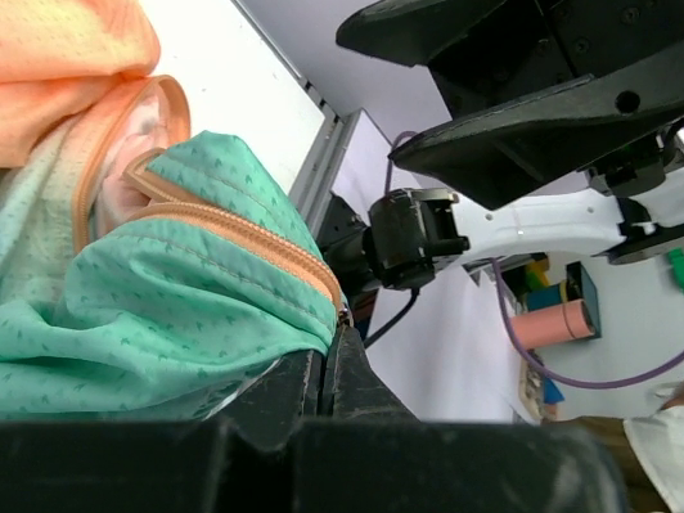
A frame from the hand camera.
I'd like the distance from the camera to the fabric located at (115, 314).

~12.9 centimetres

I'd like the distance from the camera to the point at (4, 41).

~24.1 centimetres

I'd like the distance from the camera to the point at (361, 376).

~10.2 centimetres

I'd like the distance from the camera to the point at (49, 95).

~27.2 centimetres

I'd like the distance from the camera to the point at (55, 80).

~27.7 centimetres

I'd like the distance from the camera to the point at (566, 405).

~237.1 centimetres

